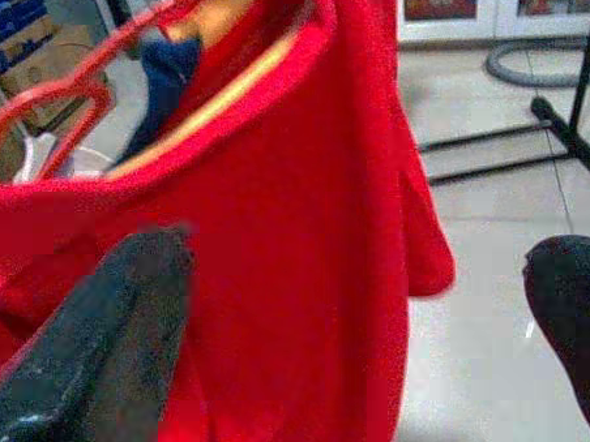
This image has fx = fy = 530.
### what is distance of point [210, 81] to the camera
9.5 inches

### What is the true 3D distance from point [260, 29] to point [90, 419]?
8.6 inches

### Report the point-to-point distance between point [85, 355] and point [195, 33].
8.0 inches

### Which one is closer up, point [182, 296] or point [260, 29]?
point [182, 296]

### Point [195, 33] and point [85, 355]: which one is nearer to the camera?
point [85, 355]

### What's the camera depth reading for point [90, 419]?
2.4 inches

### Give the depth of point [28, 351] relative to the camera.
2.6 inches

